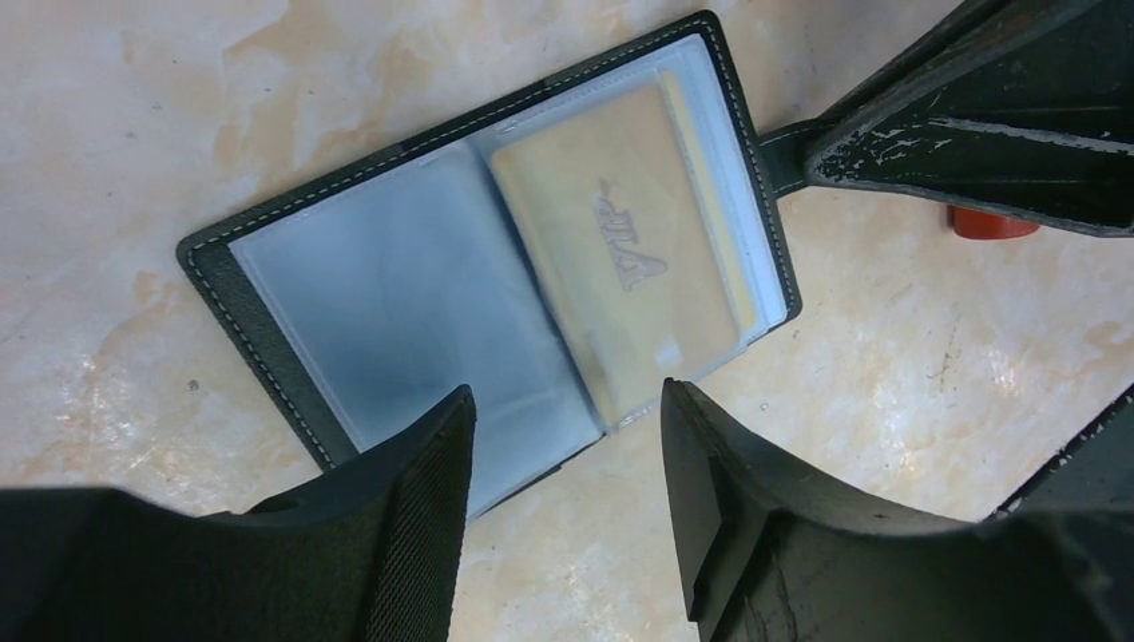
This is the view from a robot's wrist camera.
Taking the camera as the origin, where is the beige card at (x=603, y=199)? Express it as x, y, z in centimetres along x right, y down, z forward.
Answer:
[0.8, -3.4, 16.5]
